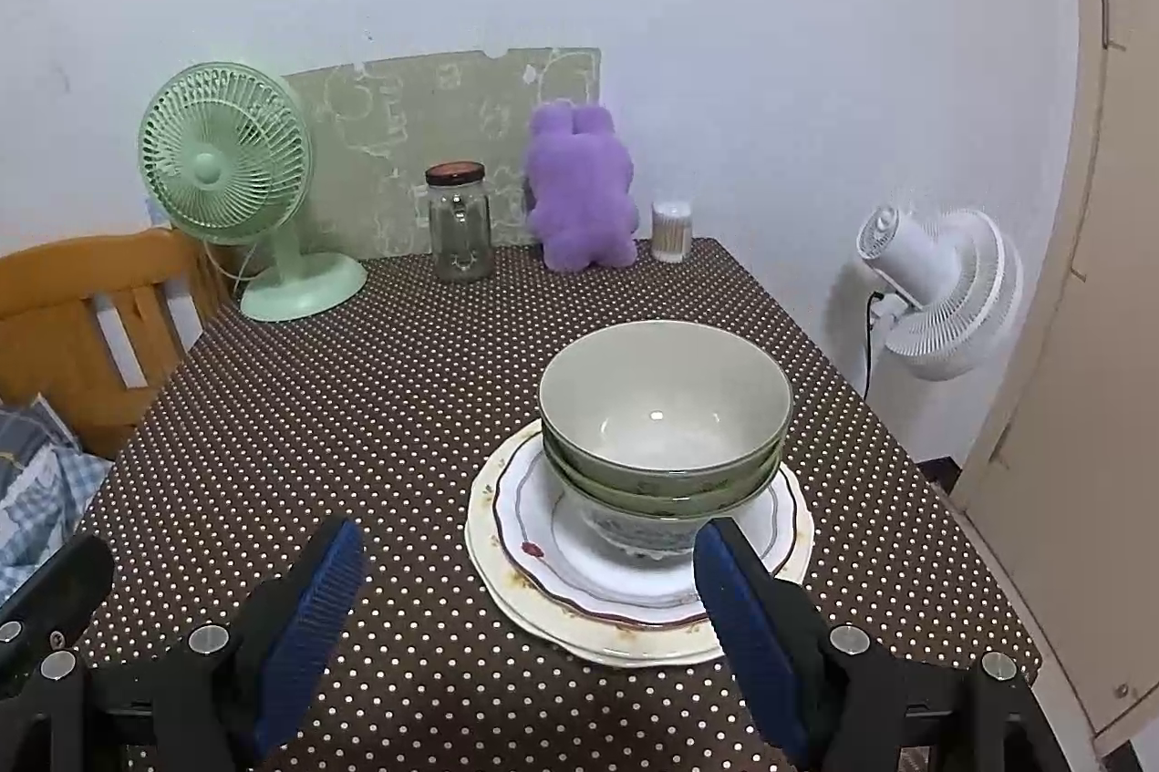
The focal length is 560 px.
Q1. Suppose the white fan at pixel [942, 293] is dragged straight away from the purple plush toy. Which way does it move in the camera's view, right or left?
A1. right

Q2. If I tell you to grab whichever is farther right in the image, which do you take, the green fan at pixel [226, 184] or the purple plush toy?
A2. the purple plush toy

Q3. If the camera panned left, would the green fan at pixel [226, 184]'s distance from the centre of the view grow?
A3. no

